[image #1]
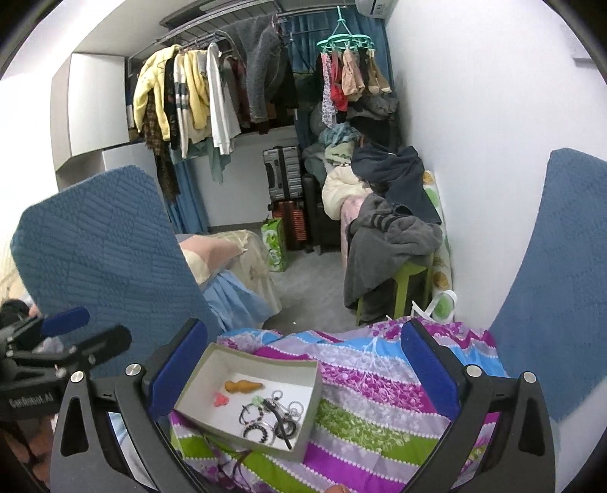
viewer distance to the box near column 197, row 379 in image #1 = 0.40 metres
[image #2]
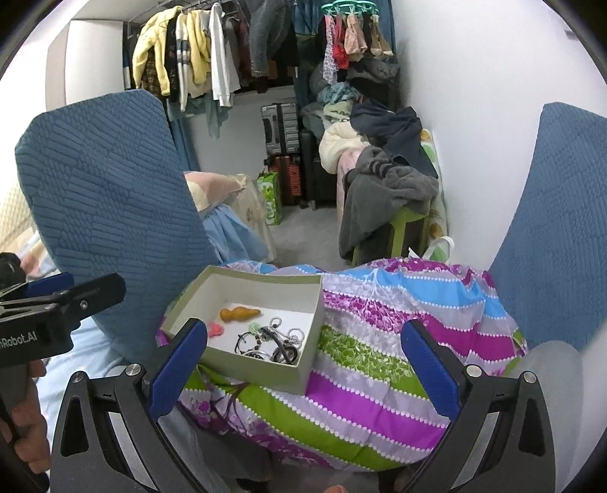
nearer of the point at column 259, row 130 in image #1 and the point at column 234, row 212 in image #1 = The point at column 259, row 130 in image #1
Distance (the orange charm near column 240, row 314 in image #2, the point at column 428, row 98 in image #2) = 1.27 metres
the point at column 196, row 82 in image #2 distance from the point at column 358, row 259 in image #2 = 1.46 metres
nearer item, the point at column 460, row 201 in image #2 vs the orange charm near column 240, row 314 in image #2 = The orange charm near column 240, row 314 in image #2
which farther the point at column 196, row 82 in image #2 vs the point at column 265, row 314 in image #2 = The point at column 196, row 82 in image #2
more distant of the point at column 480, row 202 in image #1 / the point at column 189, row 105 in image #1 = The point at column 189, row 105 in image #1
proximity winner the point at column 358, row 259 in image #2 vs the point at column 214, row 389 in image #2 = The point at column 214, row 389 in image #2
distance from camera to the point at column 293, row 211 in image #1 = 1.75 metres
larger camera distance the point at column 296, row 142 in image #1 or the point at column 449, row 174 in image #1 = The point at column 296, row 142 in image #1
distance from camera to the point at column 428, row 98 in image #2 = 0.87 metres
